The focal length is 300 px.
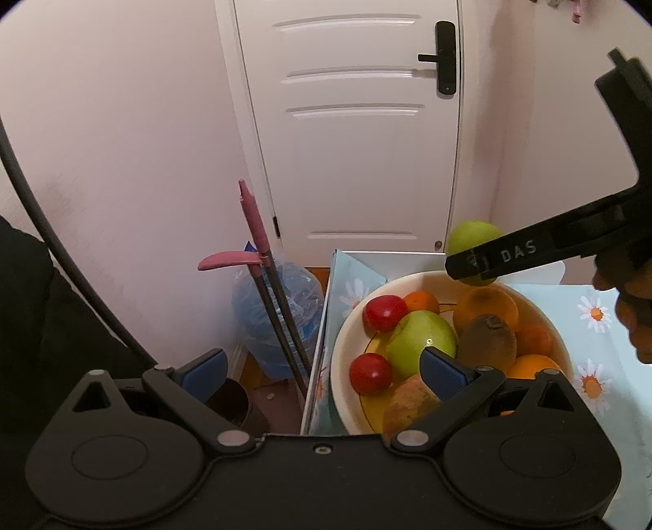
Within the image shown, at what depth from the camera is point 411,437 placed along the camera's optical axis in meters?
0.060

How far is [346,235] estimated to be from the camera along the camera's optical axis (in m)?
1.370

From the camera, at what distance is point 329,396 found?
8.15 inches

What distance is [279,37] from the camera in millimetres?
800

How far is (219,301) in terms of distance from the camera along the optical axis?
3.297 feet

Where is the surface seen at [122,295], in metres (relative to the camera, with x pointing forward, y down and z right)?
(0.554, 0.029, -0.435)

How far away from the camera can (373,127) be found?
3.297 ft

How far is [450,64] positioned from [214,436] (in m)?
1.145

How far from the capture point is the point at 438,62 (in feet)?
2.544

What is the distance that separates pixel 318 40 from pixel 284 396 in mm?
1244

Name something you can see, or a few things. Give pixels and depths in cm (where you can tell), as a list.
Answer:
- green apple (419, 340)
- white door (350, 122): 100.5 cm
- pink-handled mop (256, 228): 41.9 cm
- cream bowl (344, 326): 24.6 cm

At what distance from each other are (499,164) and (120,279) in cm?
131.0

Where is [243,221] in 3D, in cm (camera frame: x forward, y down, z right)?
(117.1, -24.1, -32.0)

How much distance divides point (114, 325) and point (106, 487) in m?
0.354

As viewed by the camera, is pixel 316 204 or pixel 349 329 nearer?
pixel 349 329

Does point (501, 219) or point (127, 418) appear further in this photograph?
point (501, 219)

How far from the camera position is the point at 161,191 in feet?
2.206
